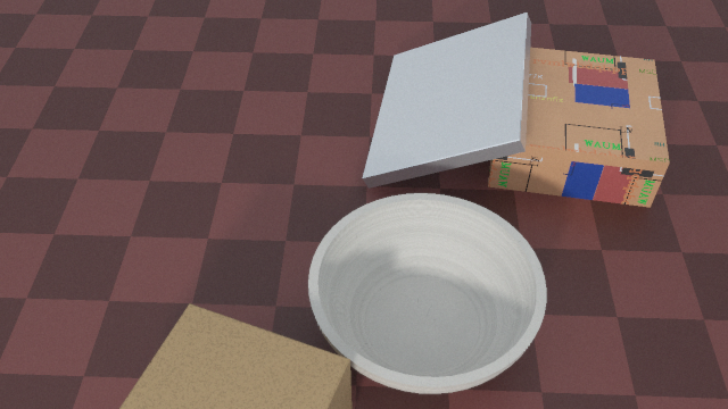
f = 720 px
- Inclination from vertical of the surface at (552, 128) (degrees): 90 degrees
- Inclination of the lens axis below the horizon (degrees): 48 degrees
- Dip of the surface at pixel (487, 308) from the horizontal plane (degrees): 45 degrees
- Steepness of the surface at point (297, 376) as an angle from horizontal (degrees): 0 degrees
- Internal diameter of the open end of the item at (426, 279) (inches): 4.1 inches
